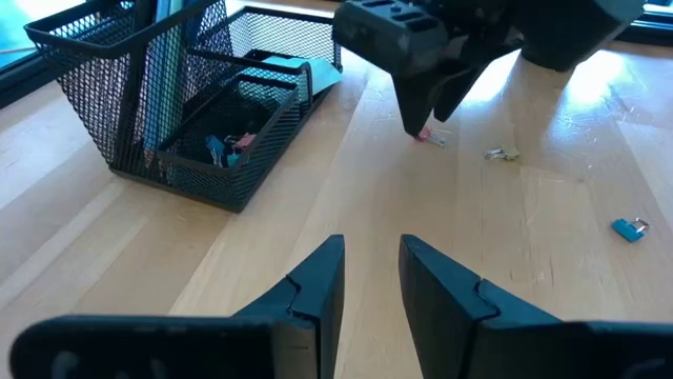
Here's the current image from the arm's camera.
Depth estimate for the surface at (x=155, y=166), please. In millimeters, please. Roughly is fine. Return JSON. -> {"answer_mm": 221}
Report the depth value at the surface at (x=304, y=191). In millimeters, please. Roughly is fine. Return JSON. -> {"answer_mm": 238}
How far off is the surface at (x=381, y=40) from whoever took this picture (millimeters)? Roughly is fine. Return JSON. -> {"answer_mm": 164}
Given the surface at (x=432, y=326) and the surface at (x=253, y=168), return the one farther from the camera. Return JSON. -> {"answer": "surface at (x=253, y=168)"}
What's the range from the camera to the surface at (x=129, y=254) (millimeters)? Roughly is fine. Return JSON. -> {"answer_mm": 198}
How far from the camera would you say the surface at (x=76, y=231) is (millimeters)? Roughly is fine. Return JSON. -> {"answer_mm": 208}
